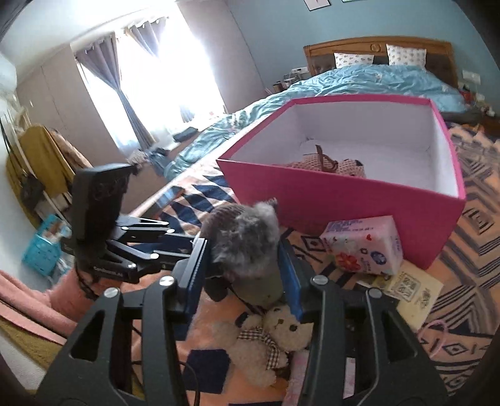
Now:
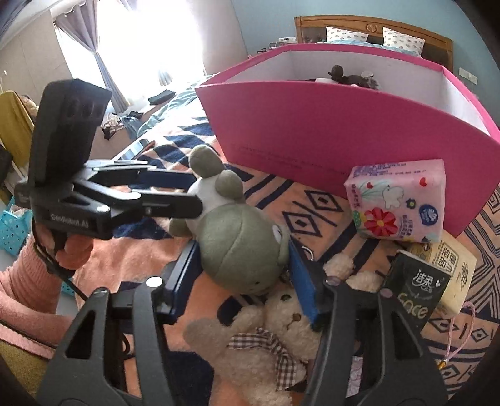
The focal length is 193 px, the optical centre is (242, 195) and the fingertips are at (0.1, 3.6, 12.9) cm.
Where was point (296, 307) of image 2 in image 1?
[281, 315]
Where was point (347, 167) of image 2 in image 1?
[327, 222]
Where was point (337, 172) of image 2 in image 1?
[319, 225]
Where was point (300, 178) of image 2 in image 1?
[298, 227]
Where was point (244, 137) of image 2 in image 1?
[254, 199]
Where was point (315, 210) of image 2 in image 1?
[308, 251]
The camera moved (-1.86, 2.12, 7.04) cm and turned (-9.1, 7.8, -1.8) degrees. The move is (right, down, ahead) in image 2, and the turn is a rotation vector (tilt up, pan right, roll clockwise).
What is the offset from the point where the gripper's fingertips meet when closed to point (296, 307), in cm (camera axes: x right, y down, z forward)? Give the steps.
In image 1: (281, 315)
Lens distortion: noticeable, but triangulation still works here
Without the rotation = (281, 315) rotated by (9.1, -7.8, 1.8) degrees = (249, 275)
Parallax in x = 249 - 296 = -47 px
Pixels from centre = 249 - 242 = 7 px
Depth = (focal length * move right - pixels from centre * move ahead) / parallax = (193 * (-1.86) - 7 * 7.04) / (-47) = (-358.98 - 49.28) / (-47) = -408.26 / (-47) = 8.7 cm
Right of the camera: about 2.9 cm
Down from the camera: about 5.9 cm
Offset = (right, down, depth) - fingertips = (2.9, 5.9, 8.7) - (0.1, 3.6, 12.9) = (2.8, 2.3, -4.2) cm
Between the fingers? maybe
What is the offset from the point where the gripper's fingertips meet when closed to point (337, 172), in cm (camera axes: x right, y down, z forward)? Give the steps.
In image 1: (319, 225)
Lens distortion: small
Without the rotation = (319, 225) rotated by (9.1, -7.8, 1.8) degrees = (289, 195)
Parallax in x = 289 - 337 = -48 px
Pixels from centre = 289 - 242 = 47 px
Depth = (focal length * move right - pixels from centre * move ahead) / parallax = (193 * (-1.86) - 47 * 7.04) / (-48) = (-358.98 - 330.88) / (-48) = -689.86 / (-48) = 14.4 cm
Right of the camera: about 7.8 cm
Down from the camera: about -1.9 cm
Offset = (right, down, depth) - fingertips = (7.8, -1.9, 14.4) - (0.1, 3.6, 12.9) = (7.7, -5.5, 1.5) cm
Between the fingers? no
